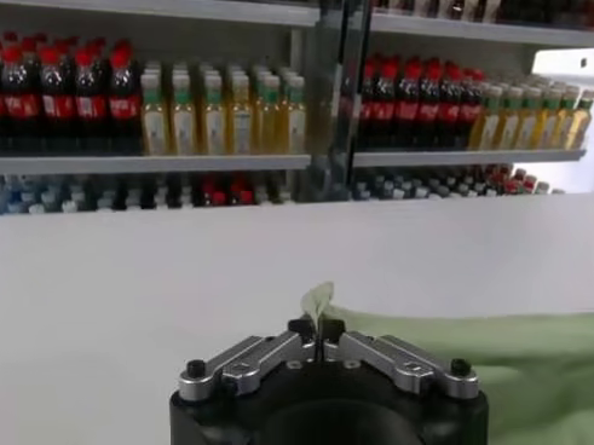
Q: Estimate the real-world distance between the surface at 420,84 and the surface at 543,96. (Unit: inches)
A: Approximately 16.6 inches
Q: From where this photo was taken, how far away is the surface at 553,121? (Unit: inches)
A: Approximately 48.0 inches
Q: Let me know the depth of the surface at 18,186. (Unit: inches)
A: Approximately 41.5 inches
